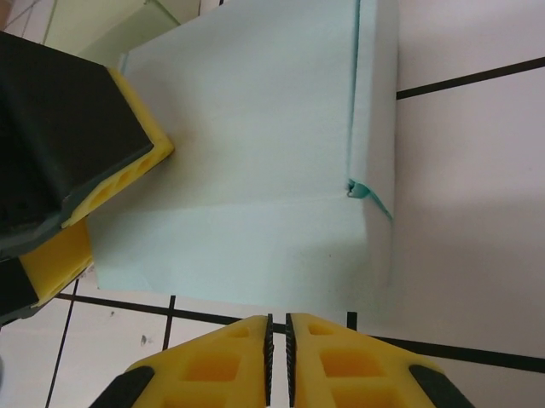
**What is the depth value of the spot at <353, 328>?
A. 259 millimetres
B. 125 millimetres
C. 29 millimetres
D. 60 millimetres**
B

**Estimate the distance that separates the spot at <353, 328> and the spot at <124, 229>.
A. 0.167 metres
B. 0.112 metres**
B

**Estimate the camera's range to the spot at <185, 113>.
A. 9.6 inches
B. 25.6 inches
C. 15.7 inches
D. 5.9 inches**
D

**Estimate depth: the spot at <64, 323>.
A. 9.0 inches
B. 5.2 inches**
A

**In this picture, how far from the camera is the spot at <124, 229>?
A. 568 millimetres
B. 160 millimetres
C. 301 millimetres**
B

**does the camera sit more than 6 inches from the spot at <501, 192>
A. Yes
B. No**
B

